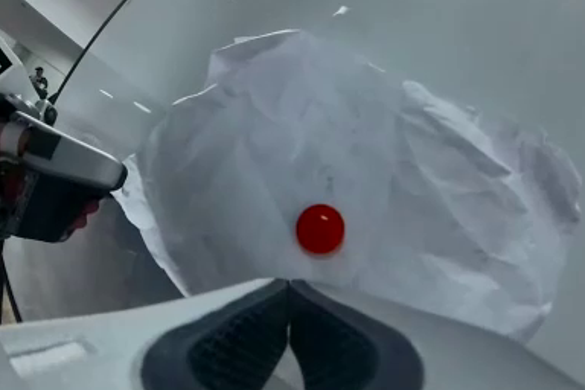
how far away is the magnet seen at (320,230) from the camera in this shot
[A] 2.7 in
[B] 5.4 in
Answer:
[B] 5.4 in
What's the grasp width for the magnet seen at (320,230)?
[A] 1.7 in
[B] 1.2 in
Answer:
[B] 1.2 in
